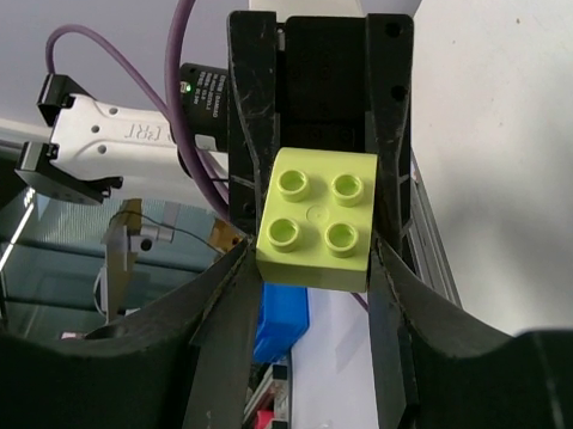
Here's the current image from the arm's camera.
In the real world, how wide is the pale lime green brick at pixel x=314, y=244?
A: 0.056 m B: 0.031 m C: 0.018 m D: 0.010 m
B: 0.031 m
